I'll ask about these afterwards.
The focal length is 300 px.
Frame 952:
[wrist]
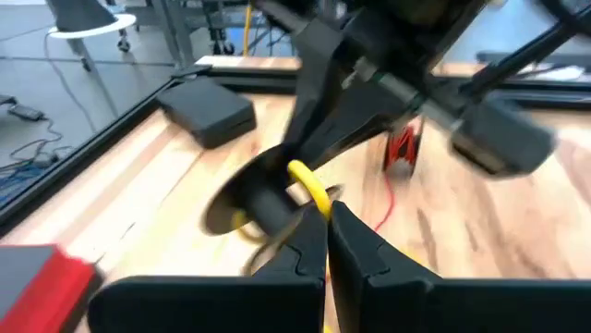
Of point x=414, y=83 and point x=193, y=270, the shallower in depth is point x=414, y=83.
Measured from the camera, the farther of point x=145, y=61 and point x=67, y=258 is point x=145, y=61.
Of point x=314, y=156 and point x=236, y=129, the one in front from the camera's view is point x=314, y=156.
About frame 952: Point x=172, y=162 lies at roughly 15.6 in from the camera.
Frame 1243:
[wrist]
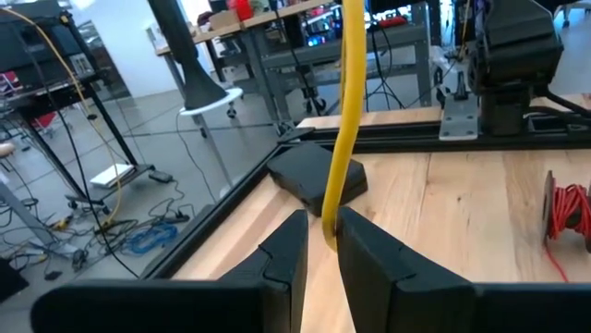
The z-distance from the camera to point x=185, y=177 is 99.7 in.
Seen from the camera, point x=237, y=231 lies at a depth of 16.7 in.
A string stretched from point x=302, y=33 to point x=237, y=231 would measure 101.8 in.
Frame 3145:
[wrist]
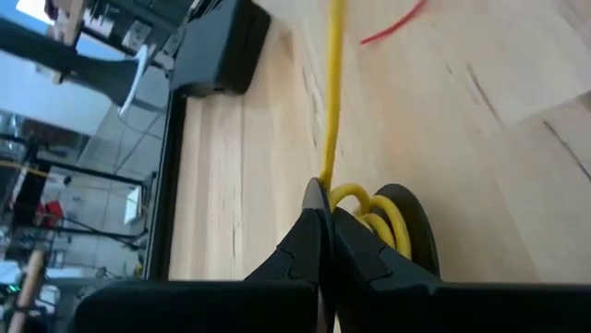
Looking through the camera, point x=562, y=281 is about 3.5 in away.
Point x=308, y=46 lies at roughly 8.5 in from the camera.
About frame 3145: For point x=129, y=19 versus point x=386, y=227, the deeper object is point x=129, y=19.
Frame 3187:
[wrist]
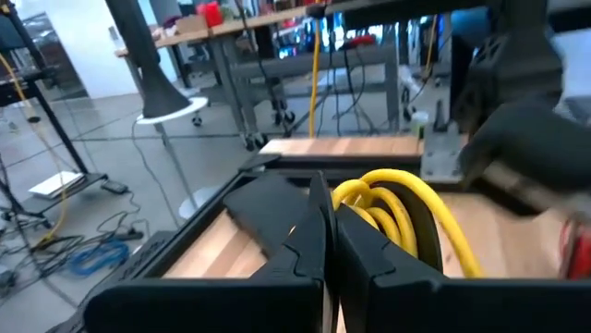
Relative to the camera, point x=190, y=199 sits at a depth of 74.4 in.
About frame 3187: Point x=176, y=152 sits 114.4 in from the camera.
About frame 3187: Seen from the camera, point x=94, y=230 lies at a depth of 75.9 in.
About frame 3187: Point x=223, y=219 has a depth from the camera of 17.1 in.
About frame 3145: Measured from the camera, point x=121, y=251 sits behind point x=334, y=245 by 107.0 in.
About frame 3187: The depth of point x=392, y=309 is 1.9 in.
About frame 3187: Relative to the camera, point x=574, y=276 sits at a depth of 8.5 in.
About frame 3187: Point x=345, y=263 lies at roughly 2.9 in from the camera.
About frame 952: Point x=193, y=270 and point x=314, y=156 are 7.0 in apart.
